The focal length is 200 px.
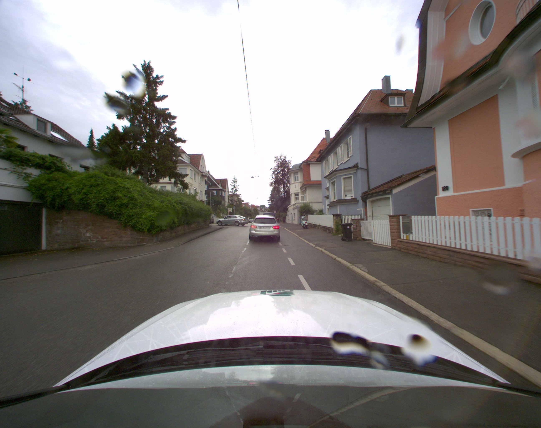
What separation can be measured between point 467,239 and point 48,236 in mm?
17194

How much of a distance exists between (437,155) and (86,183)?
15.5m

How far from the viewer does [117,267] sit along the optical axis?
5.92 metres

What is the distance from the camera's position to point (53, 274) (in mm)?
5346

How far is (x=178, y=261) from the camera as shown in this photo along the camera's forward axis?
6.63m

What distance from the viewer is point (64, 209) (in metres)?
10.5

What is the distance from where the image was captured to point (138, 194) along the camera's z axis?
36.7 ft

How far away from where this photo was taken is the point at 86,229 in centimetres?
1052

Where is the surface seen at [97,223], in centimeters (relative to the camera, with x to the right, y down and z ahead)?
(-921, 57, 1055)

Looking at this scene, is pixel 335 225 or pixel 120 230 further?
pixel 335 225

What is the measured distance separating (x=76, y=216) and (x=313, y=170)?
25.2 m

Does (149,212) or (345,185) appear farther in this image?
(345,185)

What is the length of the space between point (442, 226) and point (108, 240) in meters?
14.3

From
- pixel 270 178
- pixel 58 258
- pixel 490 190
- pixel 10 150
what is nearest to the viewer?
pixel 490 190

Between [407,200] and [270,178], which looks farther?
[270,178]

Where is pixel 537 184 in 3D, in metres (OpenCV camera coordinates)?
(5.78, -0.60, 4.45)

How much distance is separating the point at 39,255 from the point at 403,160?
787 inches

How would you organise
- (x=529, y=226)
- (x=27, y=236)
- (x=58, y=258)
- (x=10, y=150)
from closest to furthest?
1. (x=529, y=226)
2. (x=58, y=258)
3. (x=27, y=236)
4. (x=10, y=150)

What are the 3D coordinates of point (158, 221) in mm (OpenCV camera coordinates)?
(-6108, 460, 10688)

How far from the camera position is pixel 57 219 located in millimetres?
10424

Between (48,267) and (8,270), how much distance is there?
35.7 inches

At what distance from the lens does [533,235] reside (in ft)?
12.2

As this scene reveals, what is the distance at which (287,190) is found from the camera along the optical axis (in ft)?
130
